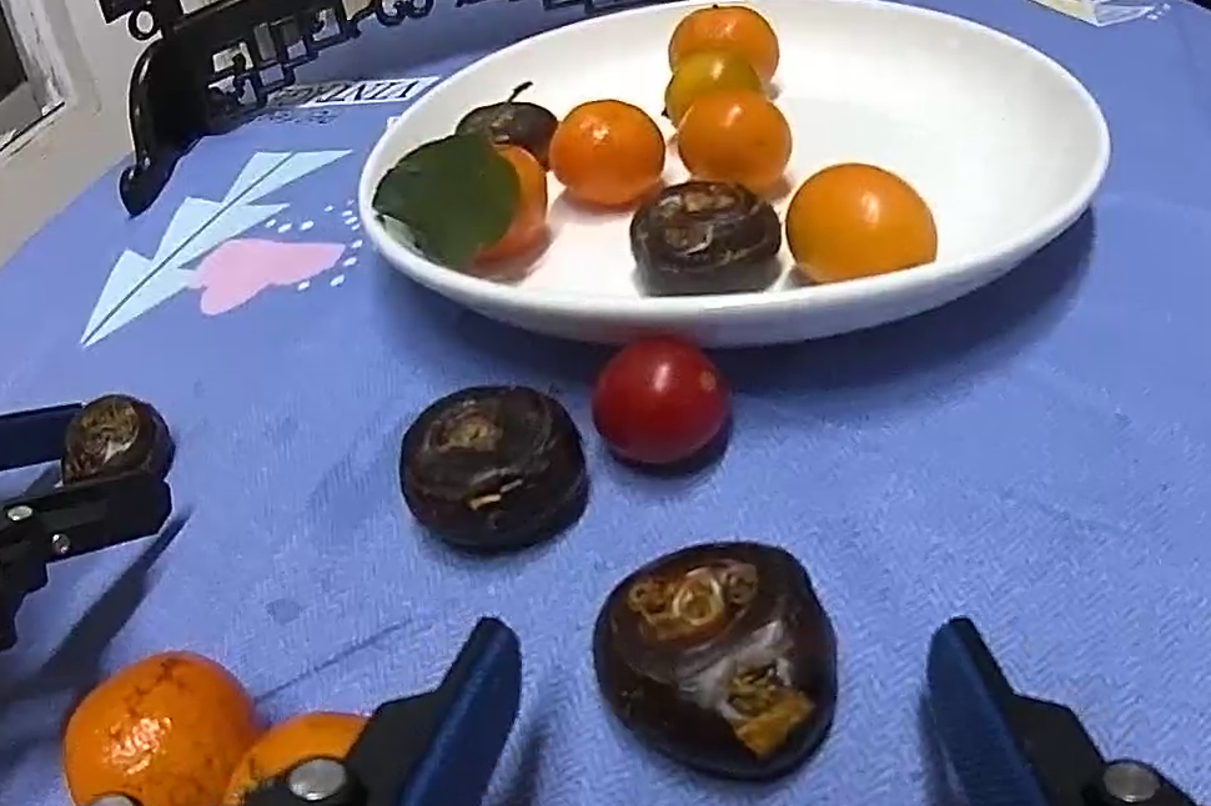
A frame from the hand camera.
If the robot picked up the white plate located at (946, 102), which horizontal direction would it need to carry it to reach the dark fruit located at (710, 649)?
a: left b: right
a: left
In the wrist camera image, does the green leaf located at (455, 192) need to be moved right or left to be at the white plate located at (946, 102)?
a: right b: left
a: right
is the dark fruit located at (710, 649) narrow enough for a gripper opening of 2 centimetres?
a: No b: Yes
a: No
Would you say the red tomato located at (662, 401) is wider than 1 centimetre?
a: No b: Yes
b: Yes
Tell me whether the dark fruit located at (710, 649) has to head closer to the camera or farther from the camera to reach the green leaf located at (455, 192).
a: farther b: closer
a: farther
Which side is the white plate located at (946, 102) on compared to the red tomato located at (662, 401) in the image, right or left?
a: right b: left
a: right
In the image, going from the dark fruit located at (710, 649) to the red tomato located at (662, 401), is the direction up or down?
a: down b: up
b: up
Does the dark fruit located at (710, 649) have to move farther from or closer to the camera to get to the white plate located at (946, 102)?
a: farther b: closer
a: farther
